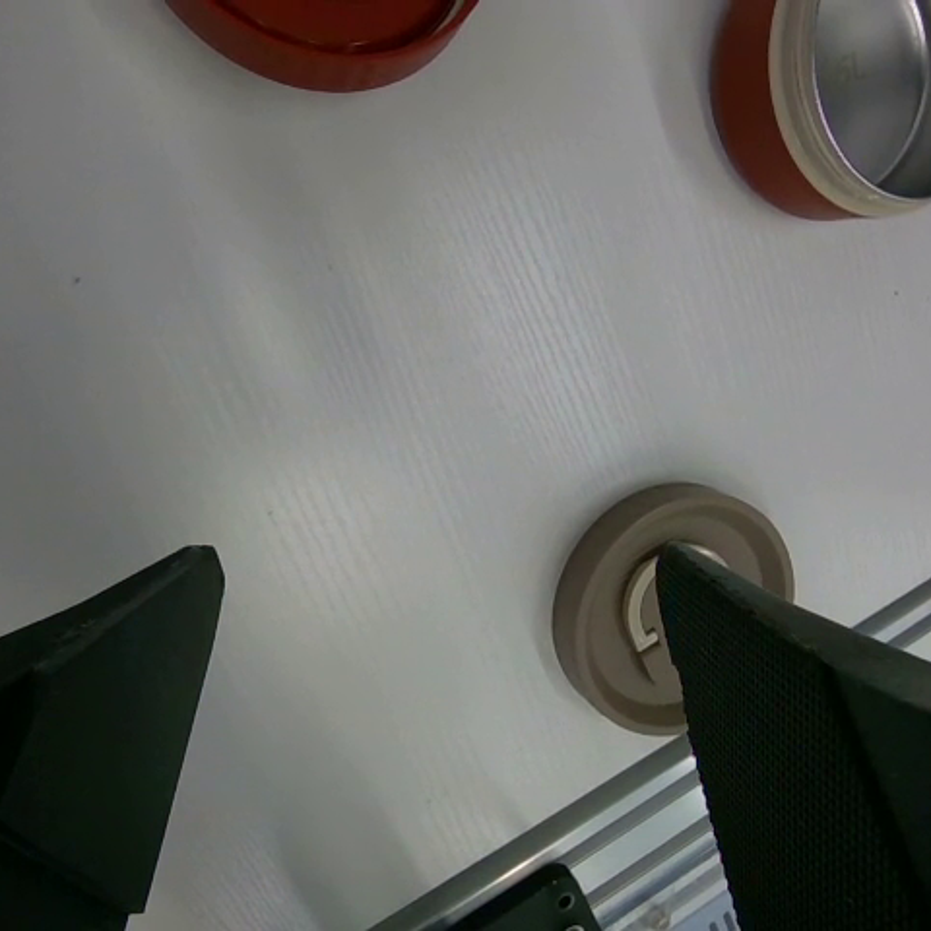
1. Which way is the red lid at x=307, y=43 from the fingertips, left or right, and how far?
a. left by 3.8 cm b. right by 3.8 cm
a
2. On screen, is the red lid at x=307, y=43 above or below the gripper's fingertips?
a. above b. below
a
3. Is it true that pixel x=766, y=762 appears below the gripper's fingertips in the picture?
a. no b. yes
b
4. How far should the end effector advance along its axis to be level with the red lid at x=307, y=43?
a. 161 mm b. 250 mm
a
